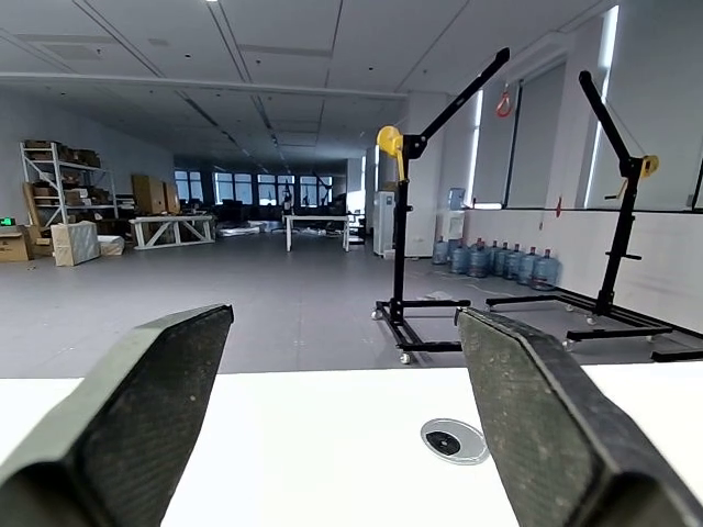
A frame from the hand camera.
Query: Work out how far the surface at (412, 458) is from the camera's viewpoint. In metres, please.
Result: around 0.279 m
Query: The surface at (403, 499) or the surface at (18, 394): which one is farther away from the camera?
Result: the surface at (18, 394)
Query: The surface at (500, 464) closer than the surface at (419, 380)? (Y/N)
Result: Y
